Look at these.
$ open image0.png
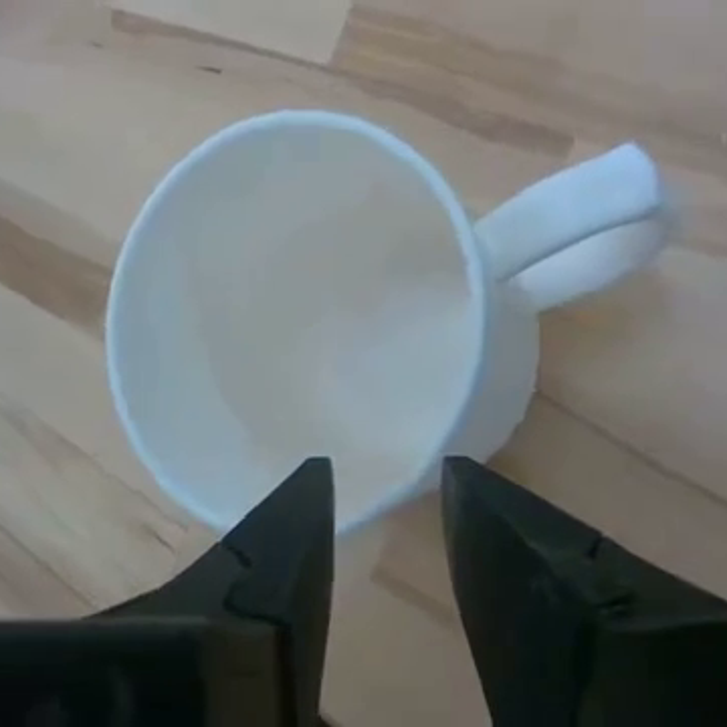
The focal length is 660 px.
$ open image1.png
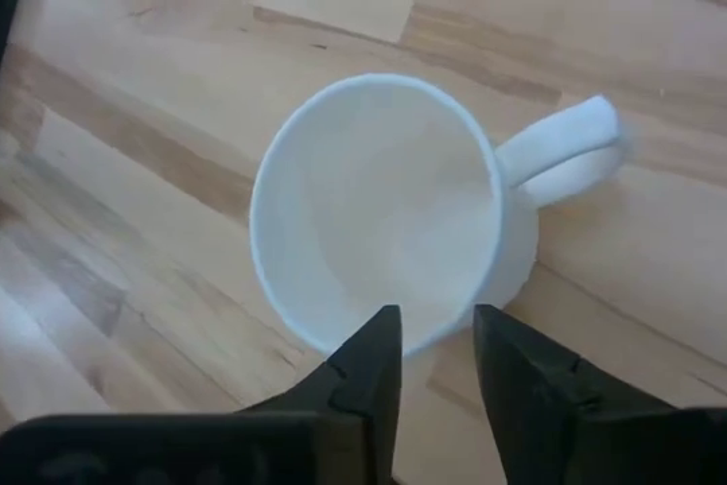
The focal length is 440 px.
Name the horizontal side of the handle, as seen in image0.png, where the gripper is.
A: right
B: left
B
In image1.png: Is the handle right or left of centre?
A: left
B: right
B
